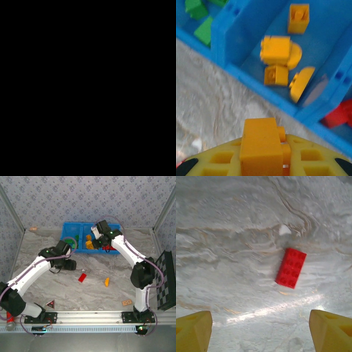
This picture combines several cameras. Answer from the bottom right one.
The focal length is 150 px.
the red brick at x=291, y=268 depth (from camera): 24.3 centimeters
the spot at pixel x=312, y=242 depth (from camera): 26.6 centimeters
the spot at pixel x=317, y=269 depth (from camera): 27.3 centimeters
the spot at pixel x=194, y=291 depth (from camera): 23.6 centimeters
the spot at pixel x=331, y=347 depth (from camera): 6.8 centimeters
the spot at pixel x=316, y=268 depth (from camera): 27.3 centimeters
